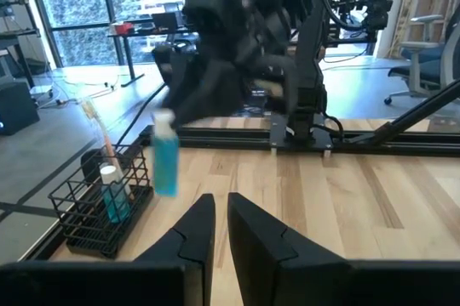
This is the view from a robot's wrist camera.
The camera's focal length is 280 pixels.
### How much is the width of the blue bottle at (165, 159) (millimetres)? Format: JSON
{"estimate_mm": 24}

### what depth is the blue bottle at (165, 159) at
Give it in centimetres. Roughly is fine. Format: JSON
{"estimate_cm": 28}

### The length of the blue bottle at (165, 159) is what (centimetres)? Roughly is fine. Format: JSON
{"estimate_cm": 9}

